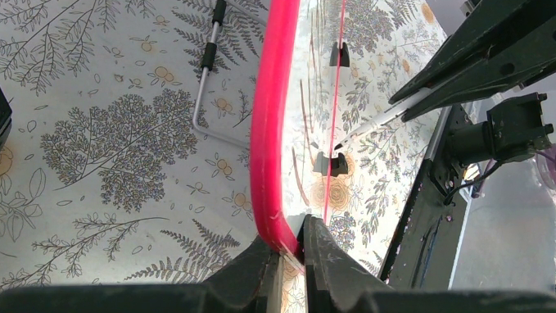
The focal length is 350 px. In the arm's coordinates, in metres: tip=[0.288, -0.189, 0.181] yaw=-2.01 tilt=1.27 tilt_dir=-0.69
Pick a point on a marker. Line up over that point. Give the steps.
Marker: pixel (395, 111)
Where the gripper would land: (167, 256)
Offset right in the picture ≈ 0.109 m
Offset up in the picture ≈ 0.102 m
Picture right, in the arm's axes = (cos(yaw), sin(yaw)) = (cos(-2.01), sin(-2.01)) = (-0.425, -0.905)
Picture up, in the arm's axes = (-sin(yaw), cos(yaw)) = (0.905, -0.425)
Move = offset right * picture right + offset up * picture up = 0.109 * (-0.425, -0.905) + 0.102 * (0.905, -0.425) = (0.046, -0.142) m
Goal = tip + move = (0.288, -0.189) + (0.046, -0.142) = (0.334, -0.331) m
Distance to move = sqrt(0.046^2 + (-0.142)^2) = 0.149 m
Lined up already (within 0.02 m)? 0.149 >= 0.02, so no
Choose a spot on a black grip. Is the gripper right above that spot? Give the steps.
Black grip: pixel (219, 10)
Where the gripper would land: (167, 256)
Offset right in the picture ≈ 0.018 m
Offset up in the picture ≈ 0.244 m
Picture right, in the arm's axes = (cos(yaw), sin(yaw)) = (cos(-2.01), sin(-2.01)) = (-0.425, -0.905)
Picture up, in the arm's axes = (-sin(yaw), cos(yaw)) = (0.905, -0.425)
Move = offset right * picture right + offset up * picture up = 0.018 * (-0.425, -0.905) + 0.244 * (0.905, -0.425) = (0.213, -0.120) m
Goal = tip + move = (0.288, -0.189) + (0.213, -0.120) = (0.501, -0.309) m
Distance to move = sqrt(0.213^2 + (-0.120)^2) = 0.244 m
Lined up (within 0.02 m)? 0.244 >= 0.02, so no
